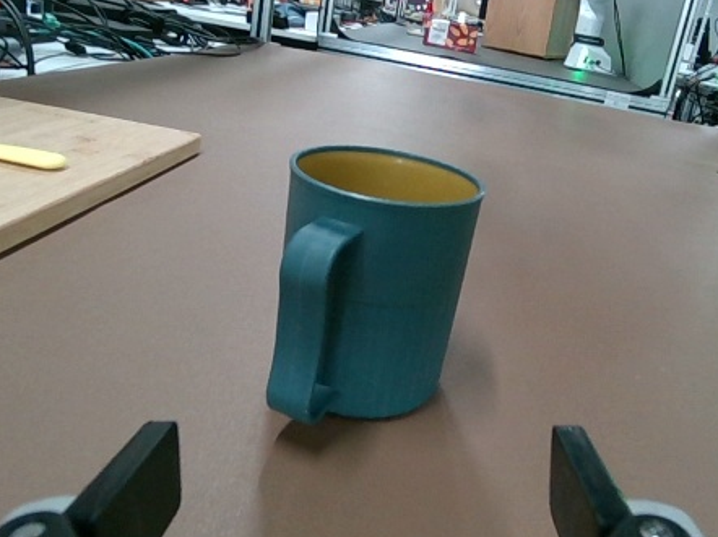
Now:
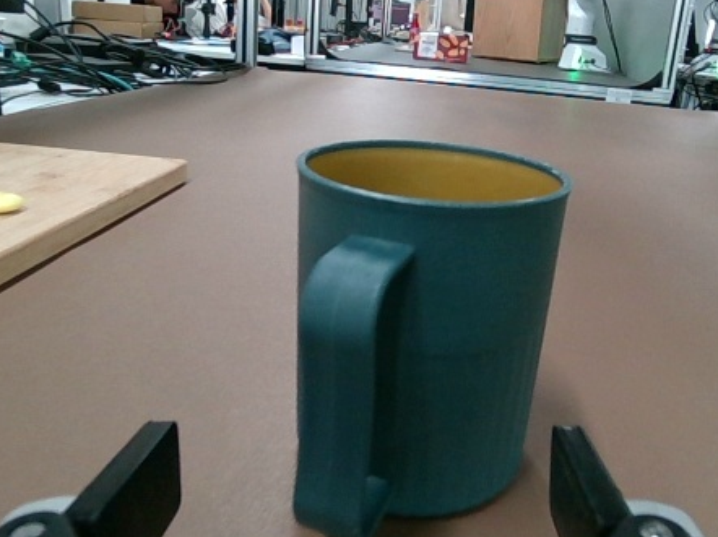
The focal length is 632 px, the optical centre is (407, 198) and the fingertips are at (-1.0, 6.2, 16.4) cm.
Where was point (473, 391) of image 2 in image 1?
[397, 332]
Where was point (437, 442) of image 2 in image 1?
[370, 365]
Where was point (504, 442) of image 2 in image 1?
[419, 372]
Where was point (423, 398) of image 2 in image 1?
[361, 333]
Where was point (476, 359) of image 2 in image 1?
[402, 310]
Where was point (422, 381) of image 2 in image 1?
[362, 320]
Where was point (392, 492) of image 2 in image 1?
[334, 397]
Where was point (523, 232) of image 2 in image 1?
[443, 226]
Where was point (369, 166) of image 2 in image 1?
[342, 166]
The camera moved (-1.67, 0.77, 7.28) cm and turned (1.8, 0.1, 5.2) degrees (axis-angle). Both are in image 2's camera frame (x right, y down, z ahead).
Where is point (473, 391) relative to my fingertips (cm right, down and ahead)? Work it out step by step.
Match in image 1: (397, 332)
Lens distortion: small
Corrected for the turn = (397, 332) rotated by (-1.8, -0.1, -5.2) degrees = (409, 353)
Disparity in x = 409 - 473 = -64 px
Pixels from centre = 409 - 407 = 2 px
Depth = (focal length × move right - pixels from centre × move ahead) / disparity = (632 × (-1.67) - 2 × 7.28) / (-64) = (-1055.44 - 14.56) / (-64) = -1070 / (-64) = 16.7 cm
Right of the camera = (x - centre x) × depth / focal length = (473 - 407) × 16.7 / 632 = 1.7 cm
Down from the camera = (y - centre y) × depth / focal length = (391 - 198) × 16.7 / 632 = 5.1 cm
From the fingertips = (right, down, depth) - fingertips = (1.7, 5.1, 16.7) - (-1.0, 6.2, 16.4) = (2.7, -1.1, 0.3) cm
Between the fingers? maybe
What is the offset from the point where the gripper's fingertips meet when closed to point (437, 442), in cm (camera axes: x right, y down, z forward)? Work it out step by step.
Match in image 1: (370, 365)
Lens distortion: small
Corrected for the turn = (370, 365) rotated by (-1.8, -0.1, -5.2) degrees = (385, 389)
Disparity in y = 389 - 442 = -53 px
Pixels from centre = 389 - 198 = 191 px
Depth = (focal length × move down - pixels from centre × move ahead) / disparity = (632 × 0.77 - 191 × 7.28) / (-53) = (486.64 - 1390.48) / (-53) = -903.84 / (-53) = 17.1 cm
Right of the camera = (x - centre x) × depth / focal length = (437 - 407) × 17.1 / 632 = 0.8 cm
Down from the camera = (y - centre y) × depth / focal length = (442 - 198) × 17.1 / 632 = 6.6 cm
From the fingertips = (right, down, depth) - fingertips = (0.8, 6.6, 17.1) - (-1.0, 6.2, 16.4) = (1.8, 0.4, 0.7) cm
Between the fingers? maybe
